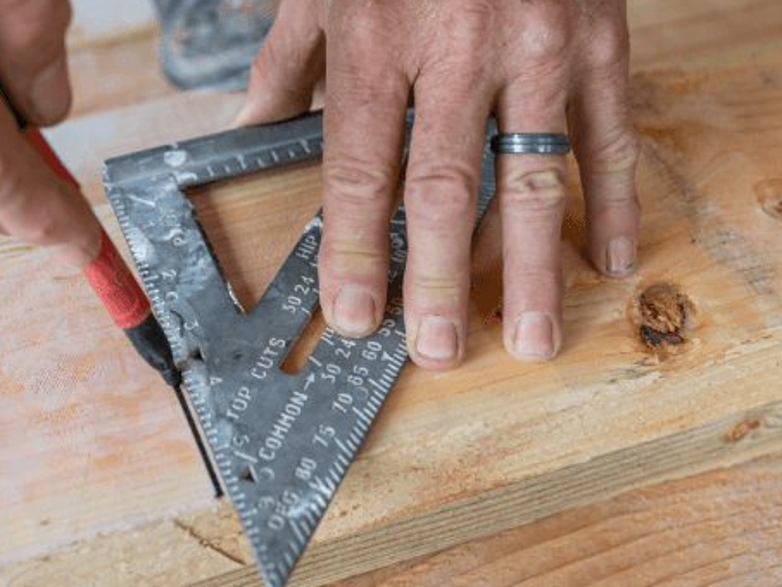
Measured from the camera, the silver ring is 11.8 inches away.
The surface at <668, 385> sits 11.3 inches from the camera.
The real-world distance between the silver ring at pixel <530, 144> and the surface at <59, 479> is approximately 6.1 inches.
